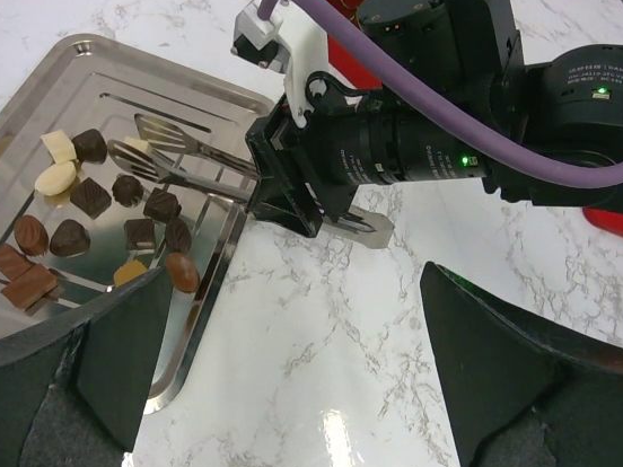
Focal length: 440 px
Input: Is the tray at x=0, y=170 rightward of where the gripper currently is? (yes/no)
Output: No
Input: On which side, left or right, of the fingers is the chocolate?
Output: For the chocolate, it's left.
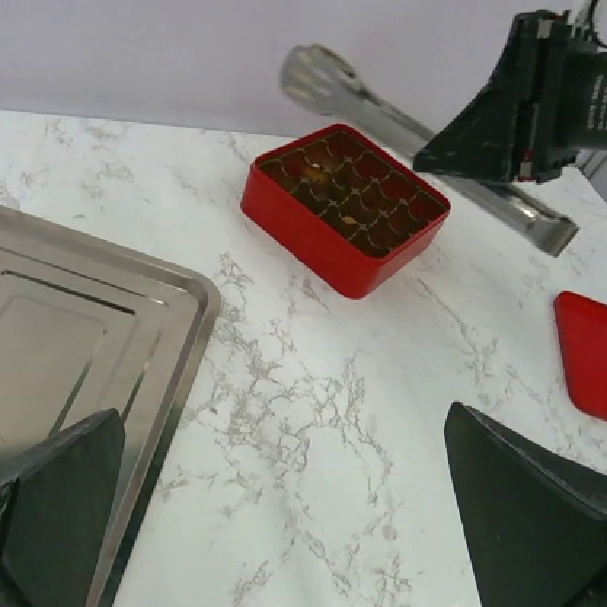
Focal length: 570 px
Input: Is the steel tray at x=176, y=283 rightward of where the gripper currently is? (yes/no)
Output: No
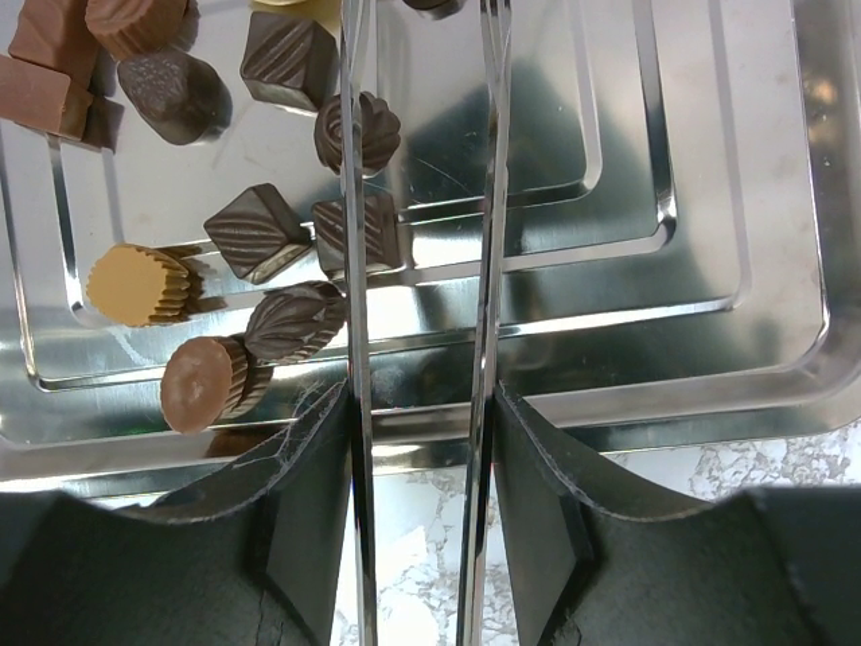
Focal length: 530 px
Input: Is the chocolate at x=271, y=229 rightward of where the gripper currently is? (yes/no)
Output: No
